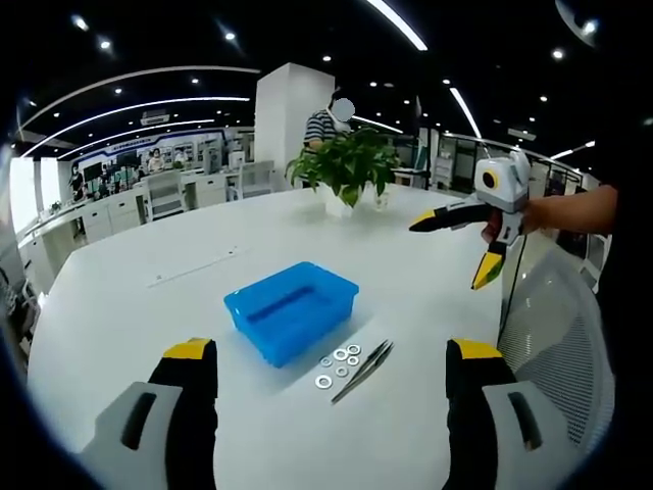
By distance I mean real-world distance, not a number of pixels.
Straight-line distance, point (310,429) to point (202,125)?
about 656.3 cm
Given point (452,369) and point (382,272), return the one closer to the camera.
point (452,369)
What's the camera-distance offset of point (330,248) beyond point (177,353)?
about 49.0 cm
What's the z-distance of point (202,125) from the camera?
about 445.2 cm
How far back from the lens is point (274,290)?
about 34.4 cm
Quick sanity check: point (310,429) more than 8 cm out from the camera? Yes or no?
yes
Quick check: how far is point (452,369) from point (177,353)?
about 12.9 cm
